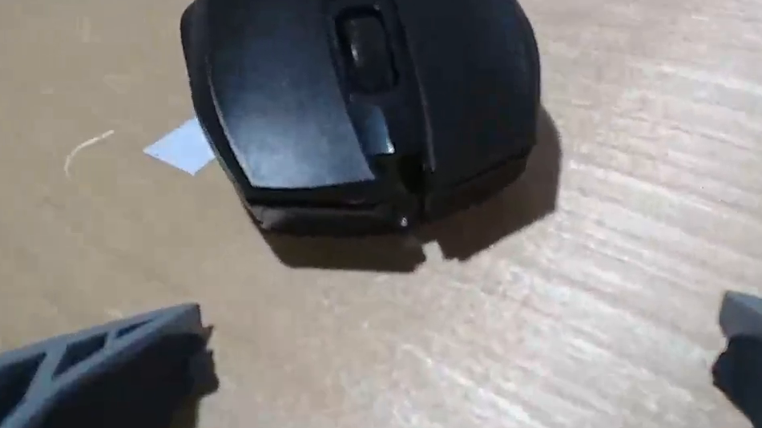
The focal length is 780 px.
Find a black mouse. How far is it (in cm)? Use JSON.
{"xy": [356, 45], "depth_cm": 13.6}
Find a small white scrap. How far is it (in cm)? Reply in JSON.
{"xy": [179, 144], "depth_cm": 15.9}
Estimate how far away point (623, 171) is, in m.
0.150
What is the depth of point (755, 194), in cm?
14.4
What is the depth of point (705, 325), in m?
0.120
